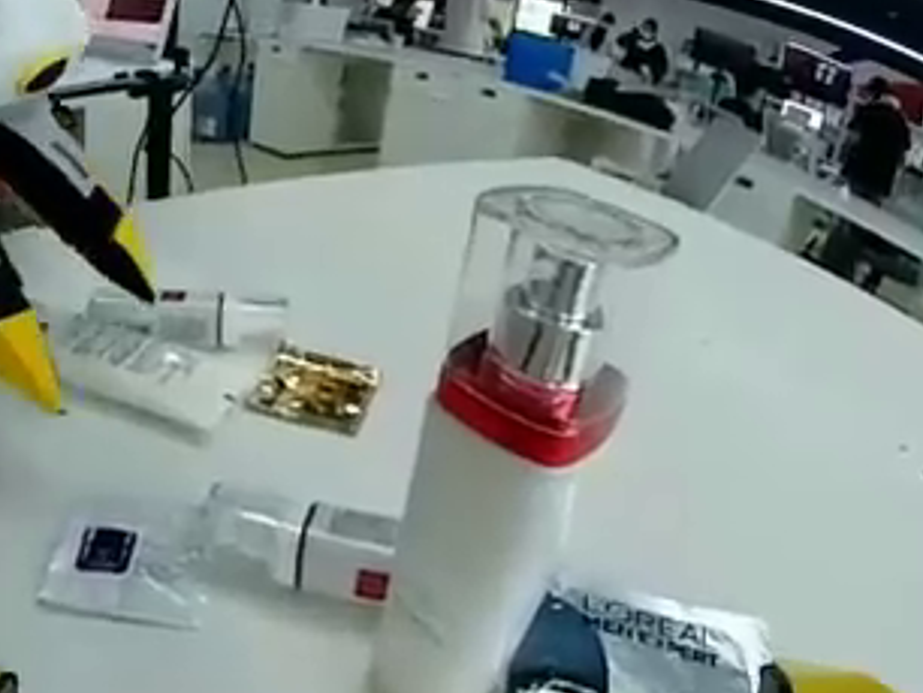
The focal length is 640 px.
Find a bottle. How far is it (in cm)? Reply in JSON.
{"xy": [529, 396], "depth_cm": 12.9}
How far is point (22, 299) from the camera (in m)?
0.230
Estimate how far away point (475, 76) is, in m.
2.548
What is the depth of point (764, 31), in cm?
404.0
